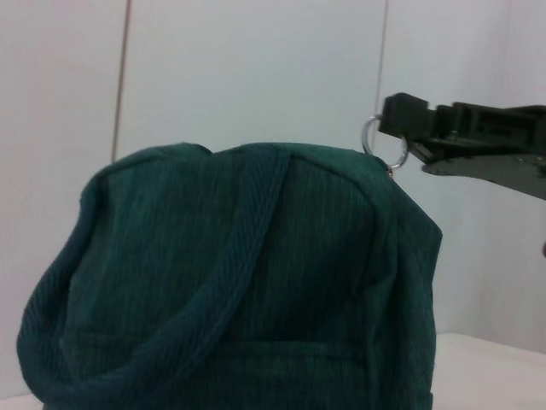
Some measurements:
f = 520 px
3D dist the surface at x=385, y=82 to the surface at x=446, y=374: 39 centimeters
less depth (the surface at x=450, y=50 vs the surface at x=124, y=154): the surface at x=124, y=154
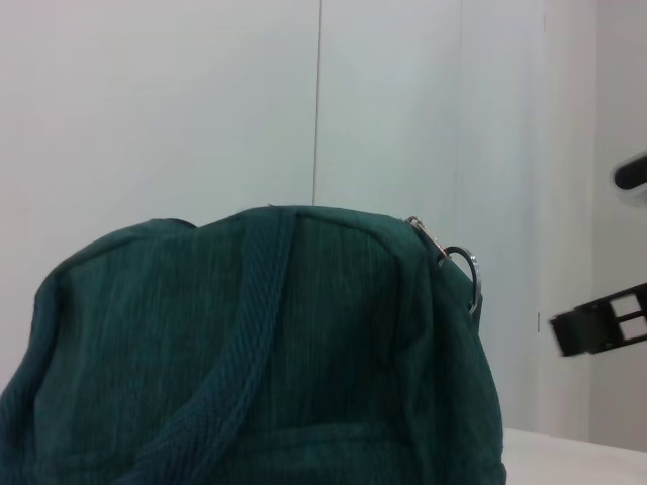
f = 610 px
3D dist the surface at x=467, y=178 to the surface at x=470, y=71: 17 centimeters
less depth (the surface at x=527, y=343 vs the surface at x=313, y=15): the surface at x=313, y=15
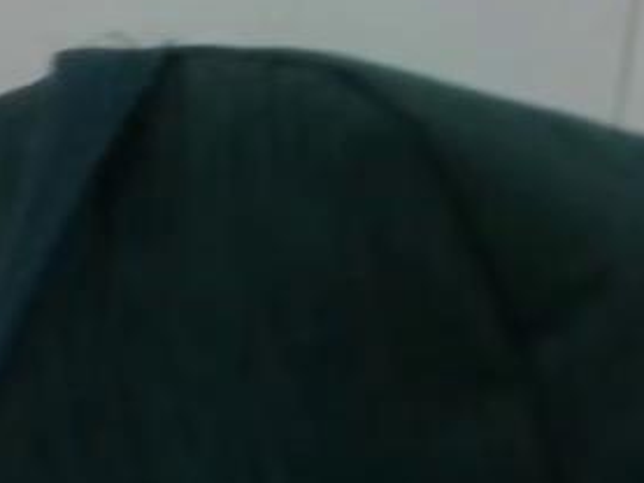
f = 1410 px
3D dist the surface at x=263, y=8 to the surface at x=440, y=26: 9 centimeters
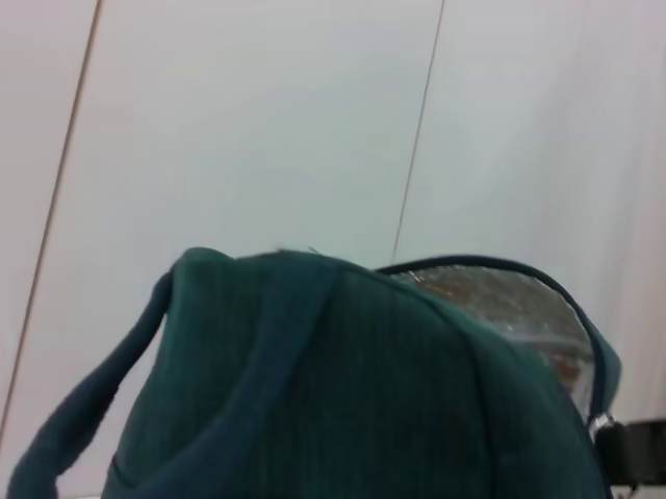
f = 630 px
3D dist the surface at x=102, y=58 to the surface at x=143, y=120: 5 centimeters
